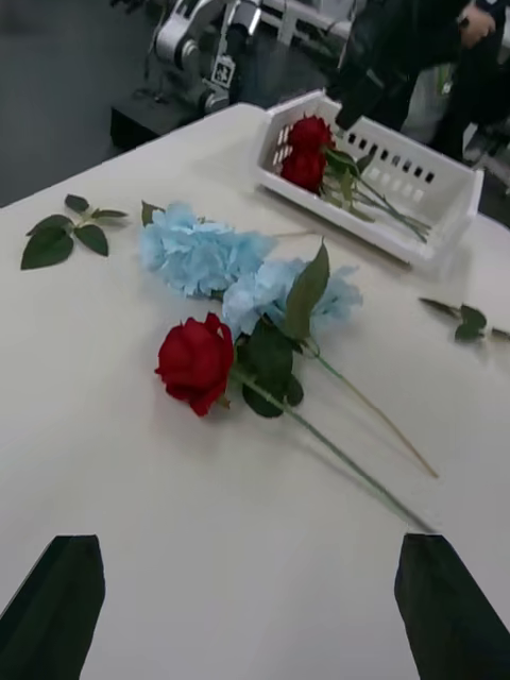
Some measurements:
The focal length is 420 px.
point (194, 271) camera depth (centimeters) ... 47.8
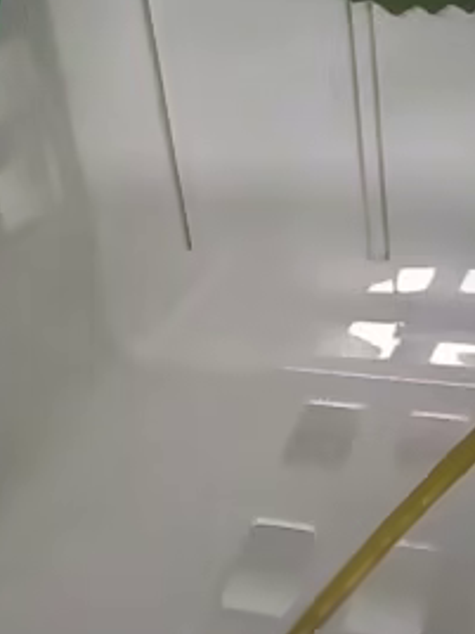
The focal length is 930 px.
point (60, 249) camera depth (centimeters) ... 23.1
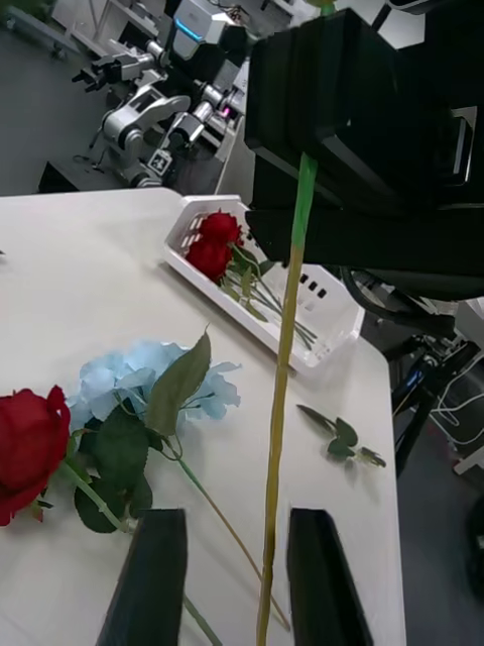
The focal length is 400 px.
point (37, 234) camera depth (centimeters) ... 55.6
